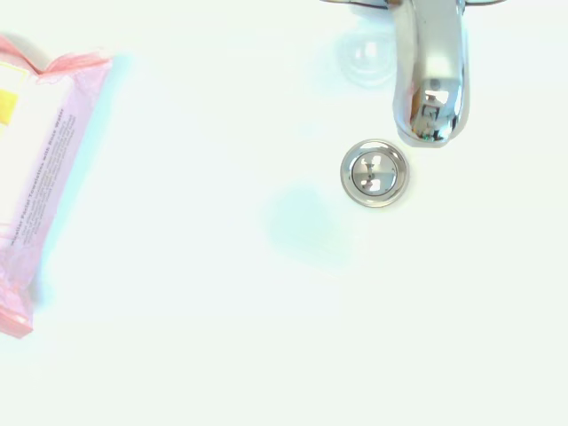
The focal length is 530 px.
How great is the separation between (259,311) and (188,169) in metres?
0.135

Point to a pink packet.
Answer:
(40, 177)

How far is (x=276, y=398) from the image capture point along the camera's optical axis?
43.2 cm

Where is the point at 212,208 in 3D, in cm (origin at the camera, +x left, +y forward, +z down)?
(6.7, 45.2, -0.7)

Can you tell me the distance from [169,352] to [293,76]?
10.02 inches

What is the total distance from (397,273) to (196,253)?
0.551 feet

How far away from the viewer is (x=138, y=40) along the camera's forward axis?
1.533ft

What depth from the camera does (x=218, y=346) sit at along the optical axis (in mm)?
440

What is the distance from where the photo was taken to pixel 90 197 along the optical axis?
456 mm

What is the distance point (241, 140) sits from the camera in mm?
455

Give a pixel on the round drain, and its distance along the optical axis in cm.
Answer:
(374, 173), 43.8 cm

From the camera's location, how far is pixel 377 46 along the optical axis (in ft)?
1.495

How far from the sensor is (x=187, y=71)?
462 mm

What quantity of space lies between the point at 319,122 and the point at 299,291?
0.471 feet

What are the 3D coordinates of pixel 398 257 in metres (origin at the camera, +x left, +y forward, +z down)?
(-0.088, 0.436, 0.034)

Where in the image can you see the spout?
[429,88]

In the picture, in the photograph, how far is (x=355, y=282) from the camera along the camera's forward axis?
0.437m
